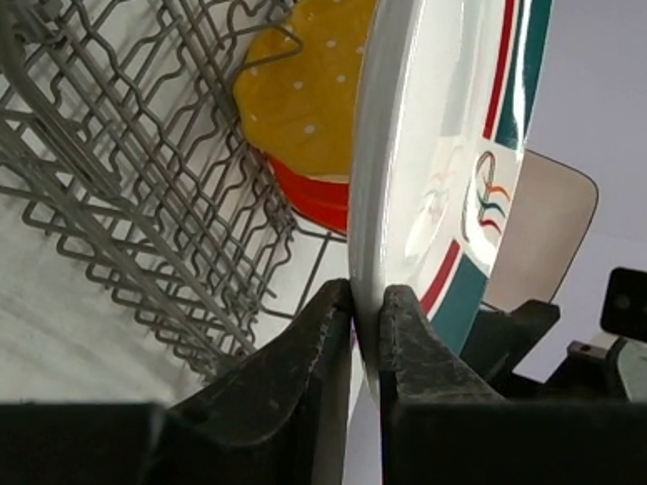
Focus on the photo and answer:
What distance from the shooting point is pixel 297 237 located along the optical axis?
0.632 meters

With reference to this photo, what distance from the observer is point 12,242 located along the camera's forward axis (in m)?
0.335

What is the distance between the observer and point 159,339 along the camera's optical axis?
0.453m

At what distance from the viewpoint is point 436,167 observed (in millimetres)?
201

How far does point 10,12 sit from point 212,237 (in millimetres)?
221

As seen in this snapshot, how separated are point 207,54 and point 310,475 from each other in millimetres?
403

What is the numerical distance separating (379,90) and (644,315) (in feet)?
1.019

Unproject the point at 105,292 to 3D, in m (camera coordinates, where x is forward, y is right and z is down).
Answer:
(0.403, -0.127, 0.029)

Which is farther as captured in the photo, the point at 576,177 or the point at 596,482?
the point at 576,177

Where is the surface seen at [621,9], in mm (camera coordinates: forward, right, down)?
(610, 293, -231)

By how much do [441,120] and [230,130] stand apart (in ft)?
1.012

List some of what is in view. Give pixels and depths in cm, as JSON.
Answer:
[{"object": "yellow plate", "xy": [307, 82], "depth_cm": 47.2}, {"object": "dish rack", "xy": [122, 67], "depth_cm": 36.8}, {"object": "orange-red plate", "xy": [312, 200], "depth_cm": 50.2}]

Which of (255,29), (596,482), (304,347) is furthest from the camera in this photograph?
(255,29)

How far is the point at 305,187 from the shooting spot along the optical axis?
50.0cm

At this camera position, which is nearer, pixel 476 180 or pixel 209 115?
pixel 476 180

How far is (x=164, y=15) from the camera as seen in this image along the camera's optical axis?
0.394 m

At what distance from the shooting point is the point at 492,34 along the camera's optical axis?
21.7 centimetres

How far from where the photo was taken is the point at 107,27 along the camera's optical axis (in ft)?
1.167
